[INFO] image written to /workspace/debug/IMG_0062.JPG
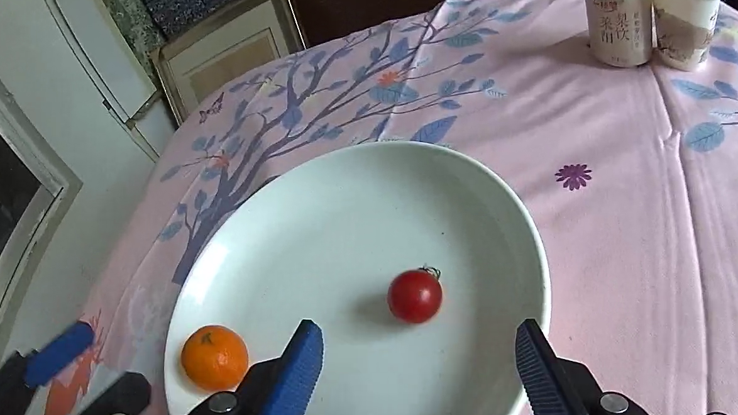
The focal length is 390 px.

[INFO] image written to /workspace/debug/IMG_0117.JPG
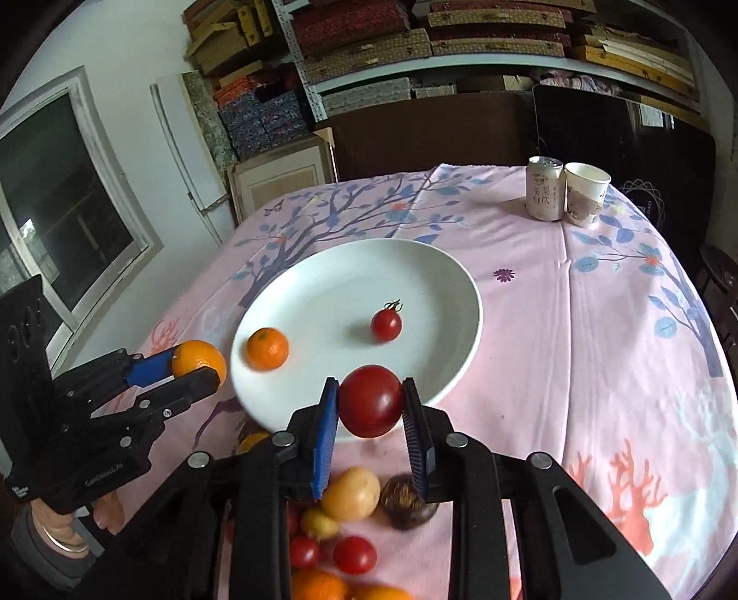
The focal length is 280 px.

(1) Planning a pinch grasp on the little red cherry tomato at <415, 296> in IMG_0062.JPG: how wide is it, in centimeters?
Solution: Approximately 3.1 cm.
